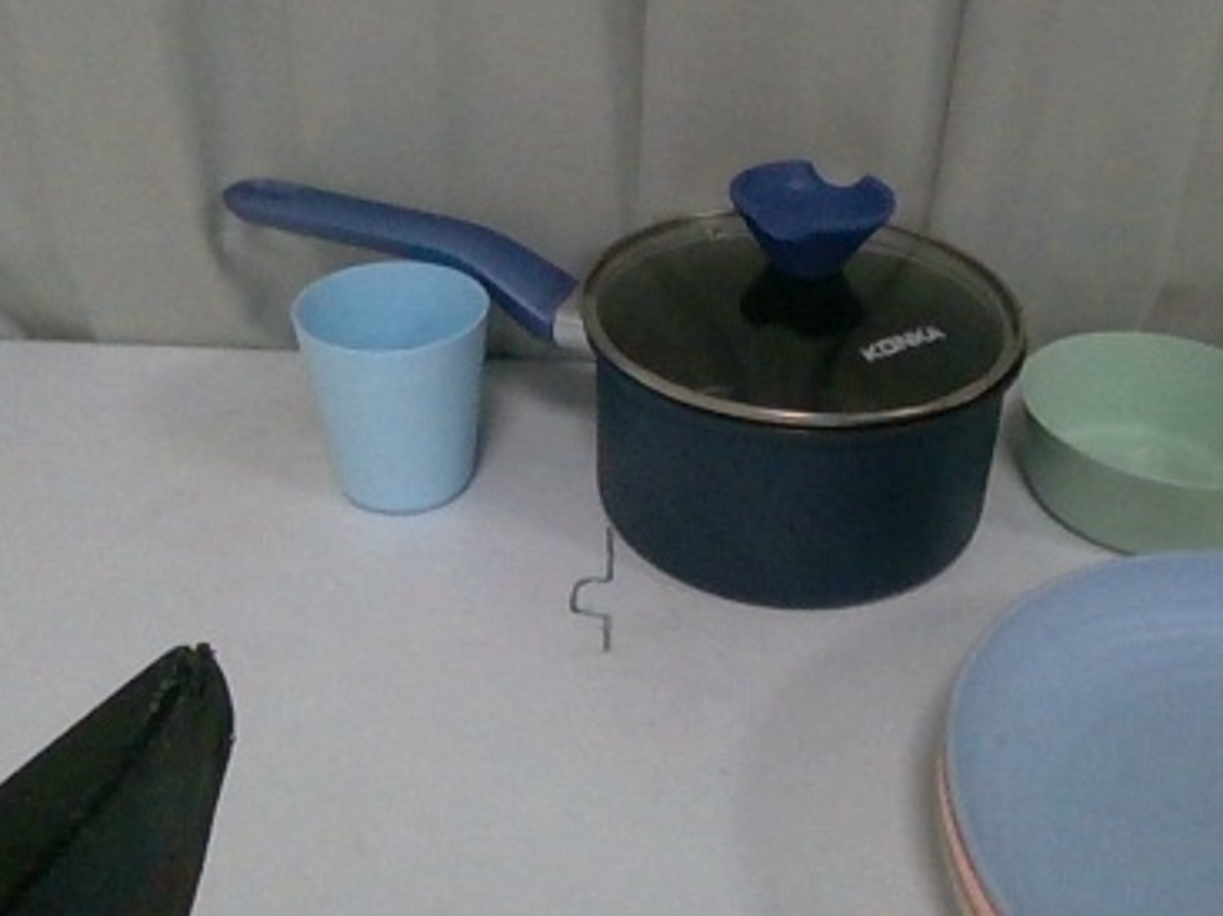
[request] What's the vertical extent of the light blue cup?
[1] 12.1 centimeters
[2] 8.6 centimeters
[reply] [2] 8.6 centimeters
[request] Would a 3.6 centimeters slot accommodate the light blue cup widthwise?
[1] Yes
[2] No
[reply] [2] No
